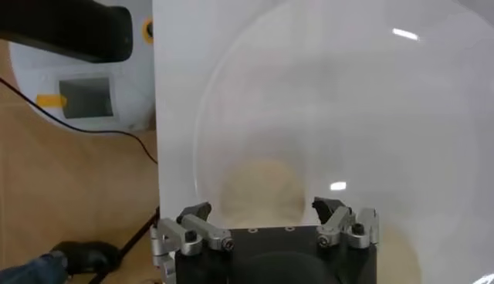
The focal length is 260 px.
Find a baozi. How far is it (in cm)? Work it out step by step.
Location: (262, 186)
Edge pixels: (221, 192), (304, 192)
Size in the image = 304 - 221 = 83 px
Physical size ≈ 8.0 cm
Depth = focal length · physical size / size in the image = 260 · 8.0 / 83 = 25.1 cm
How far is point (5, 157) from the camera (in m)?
1.033
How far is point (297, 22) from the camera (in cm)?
23.2
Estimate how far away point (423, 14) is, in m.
0.232
